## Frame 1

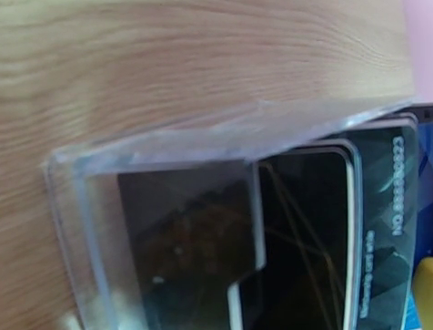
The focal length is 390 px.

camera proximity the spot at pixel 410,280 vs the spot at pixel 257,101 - the spot at pixel 410,280
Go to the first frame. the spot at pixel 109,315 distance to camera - 9.8 cm
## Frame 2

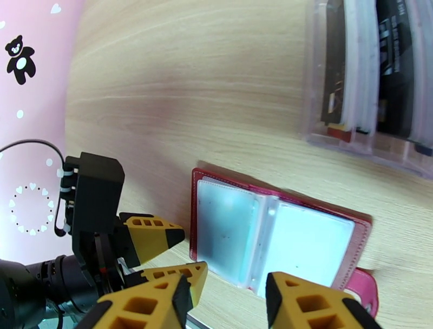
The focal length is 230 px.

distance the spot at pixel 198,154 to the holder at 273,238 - 10.0 cm
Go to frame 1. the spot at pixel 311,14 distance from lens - 19.5 cm
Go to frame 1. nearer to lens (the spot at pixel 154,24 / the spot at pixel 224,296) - the spot at pixel 224,296
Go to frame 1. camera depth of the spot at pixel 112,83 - 9.7 cm
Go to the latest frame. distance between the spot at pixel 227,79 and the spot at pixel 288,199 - 10.7 cm
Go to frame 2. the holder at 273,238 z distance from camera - 16.8 cm
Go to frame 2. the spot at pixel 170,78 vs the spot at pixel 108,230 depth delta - 7.8 cm
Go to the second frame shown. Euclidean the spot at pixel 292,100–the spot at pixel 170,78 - 13.0 cm
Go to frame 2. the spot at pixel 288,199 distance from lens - 16.3 cm
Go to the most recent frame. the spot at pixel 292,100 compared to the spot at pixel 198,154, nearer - the spot at pixel 292,100
